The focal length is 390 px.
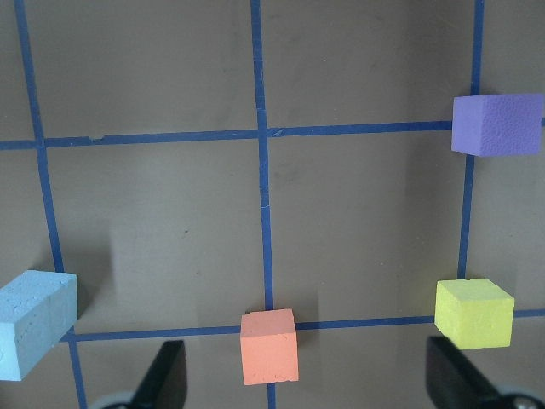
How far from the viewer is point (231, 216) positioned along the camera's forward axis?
45.5cm

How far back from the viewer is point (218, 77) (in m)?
0.421

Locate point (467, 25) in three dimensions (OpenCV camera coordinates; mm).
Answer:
(203, -188, 417)

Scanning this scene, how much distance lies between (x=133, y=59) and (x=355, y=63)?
0.774 ft

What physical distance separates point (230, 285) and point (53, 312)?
0.191 meters

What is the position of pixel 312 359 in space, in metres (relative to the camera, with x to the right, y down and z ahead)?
(0.044, 0.200, 0.499)

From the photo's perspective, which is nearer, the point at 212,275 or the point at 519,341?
the point at 212,275

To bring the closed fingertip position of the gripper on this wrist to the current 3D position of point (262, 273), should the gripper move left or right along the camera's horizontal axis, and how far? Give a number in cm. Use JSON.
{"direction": "left", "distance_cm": 2.9}

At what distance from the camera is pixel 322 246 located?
0.467 meters

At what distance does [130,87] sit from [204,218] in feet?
0.535

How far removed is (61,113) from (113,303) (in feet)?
0.744

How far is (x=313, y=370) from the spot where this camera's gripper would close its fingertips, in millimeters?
378

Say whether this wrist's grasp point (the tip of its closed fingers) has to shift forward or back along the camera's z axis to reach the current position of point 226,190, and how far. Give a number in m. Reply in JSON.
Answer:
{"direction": "forward", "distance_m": 0.289}

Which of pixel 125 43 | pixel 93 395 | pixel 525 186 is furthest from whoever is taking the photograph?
pixel 93 395

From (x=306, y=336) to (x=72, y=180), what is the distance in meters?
0.332

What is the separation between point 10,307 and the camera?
38.4 cm

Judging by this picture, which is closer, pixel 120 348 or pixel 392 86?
pixel 392 86

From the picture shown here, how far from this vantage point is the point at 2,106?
42.1 centimetres

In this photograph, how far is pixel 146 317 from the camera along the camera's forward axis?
1.574 feet

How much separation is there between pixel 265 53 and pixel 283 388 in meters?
0.410

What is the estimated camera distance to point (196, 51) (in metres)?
0.415

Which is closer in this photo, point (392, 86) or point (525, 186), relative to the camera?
point (392, 86)

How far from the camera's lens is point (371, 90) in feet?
1.409

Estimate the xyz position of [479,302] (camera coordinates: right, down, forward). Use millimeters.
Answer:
(218, 110, 426)

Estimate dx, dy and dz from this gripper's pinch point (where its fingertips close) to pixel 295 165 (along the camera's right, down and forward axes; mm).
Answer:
(10, -101, 285)

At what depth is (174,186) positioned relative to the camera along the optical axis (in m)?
0.446

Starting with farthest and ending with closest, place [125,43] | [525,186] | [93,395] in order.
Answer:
[93,395] > [525,186] > [125,43]
